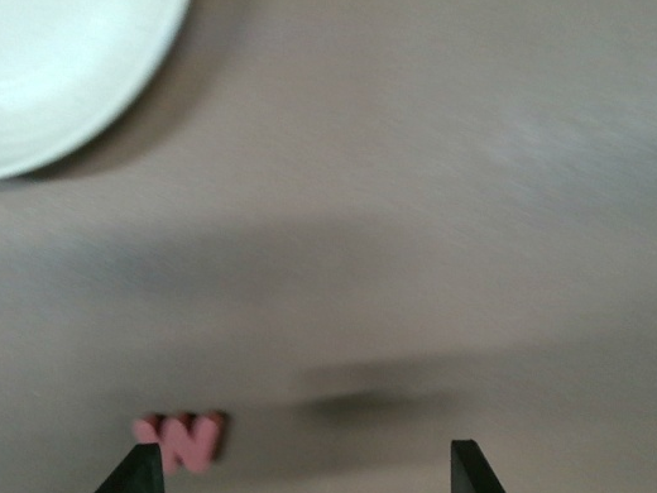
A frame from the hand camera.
Is the cream-white plate at (47, 49) positioned less than 0.3 metres from the arm's fingertips?

yes

